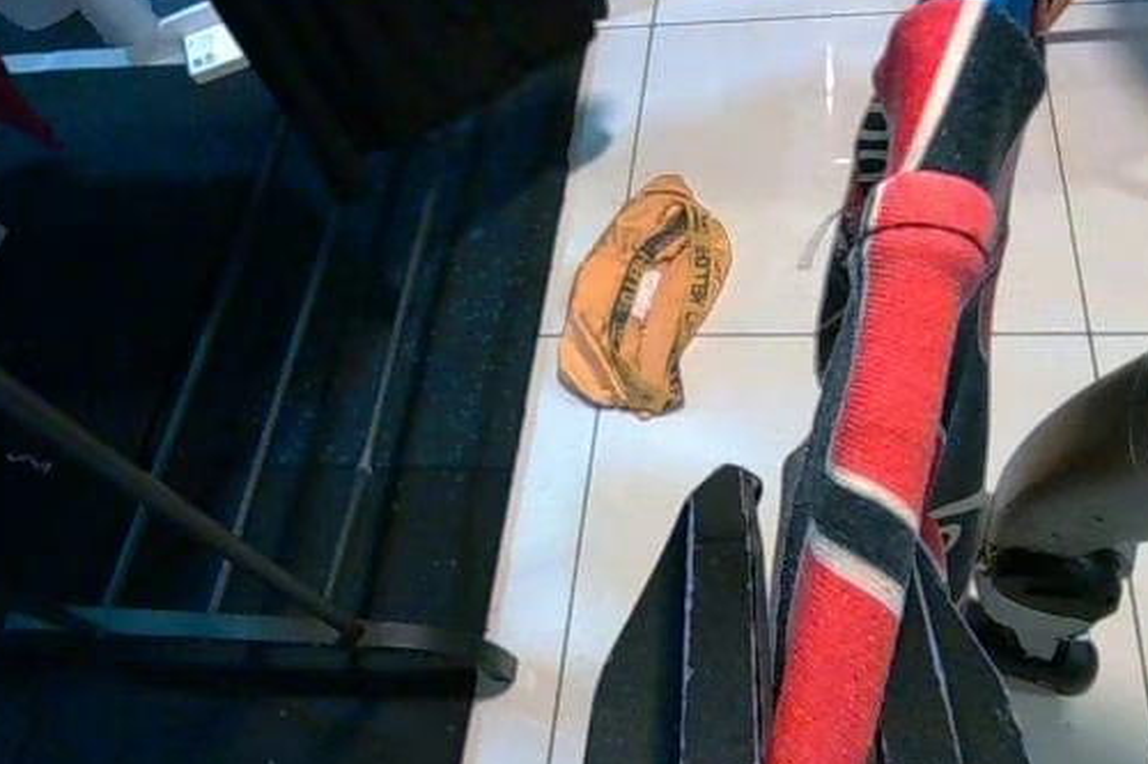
how wide the garment at (648,281) is?
Options: 16.2 cm | 27.9 cm | 9.4 cm
Answer:
16.2 cm
